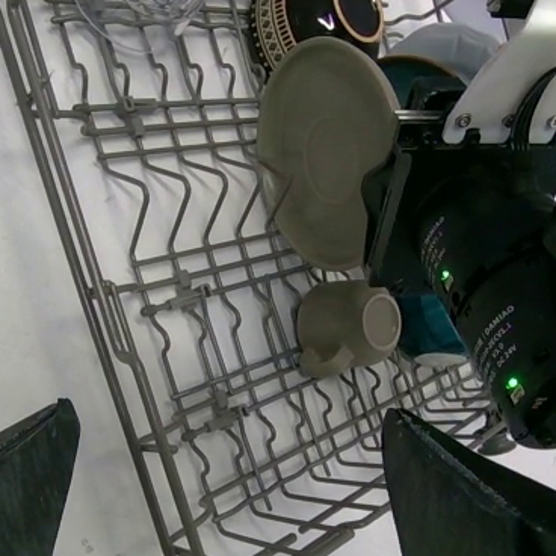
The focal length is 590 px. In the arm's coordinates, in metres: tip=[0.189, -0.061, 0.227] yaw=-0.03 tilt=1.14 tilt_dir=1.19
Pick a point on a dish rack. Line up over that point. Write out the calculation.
Dish rack: at (259, 457)
Going straight down, the gripper lands at: (2, 422)
Gap right in the picture ≈ 0.172 m
Gap up in the picture ≈ -0.020 m
Picture right, in the arm's axes = (cos(yaw), sin(yaw)) = (cos(-0.03), sin(-0.03)) = (1.000, -0.030)
Picture up, in the arm's axes = (-sin(yaw), cos(yaw)) = (0.030, 1.000)
Move = gap right · picture right + gap up · picture up = 0.172 · (1.000, -0.030) + (-0.020) · (0.030, 1.000) = (0.171, -0.025) m
Target = tip + move = (0.189, -0.061) + (0.171, -0.025) = (0.360, -0.086) m
Distance to move = √(0.171² + (-0.025)²) = 0.173 m
Lined up to begin with (within 0.02 m)? 0.173 ≥ 0.02, so no
